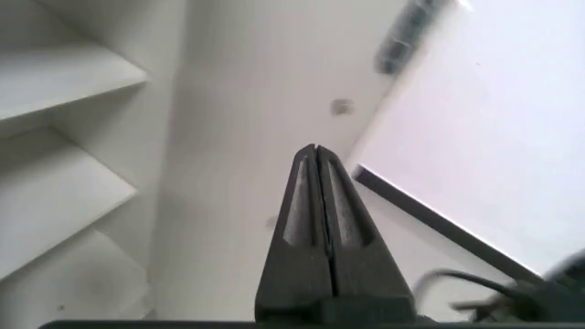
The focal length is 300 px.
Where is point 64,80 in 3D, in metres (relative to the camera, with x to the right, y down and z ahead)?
(-0.222, -0.086, 0.289)

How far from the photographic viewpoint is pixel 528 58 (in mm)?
421

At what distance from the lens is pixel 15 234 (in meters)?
0.311

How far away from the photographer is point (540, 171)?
0.478 metres

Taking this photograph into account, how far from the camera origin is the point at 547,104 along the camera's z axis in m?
0.439

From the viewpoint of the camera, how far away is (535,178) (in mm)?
482

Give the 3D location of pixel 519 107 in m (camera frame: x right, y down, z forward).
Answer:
(0.351, -0.094, 0.446)

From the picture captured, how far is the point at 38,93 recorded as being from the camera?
10.61 inches

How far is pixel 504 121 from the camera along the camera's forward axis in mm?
461

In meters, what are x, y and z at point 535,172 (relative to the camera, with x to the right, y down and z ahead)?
(0.403, 0.006, 0.479)

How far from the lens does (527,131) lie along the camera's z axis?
1.486 ft

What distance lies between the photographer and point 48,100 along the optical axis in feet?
0.912
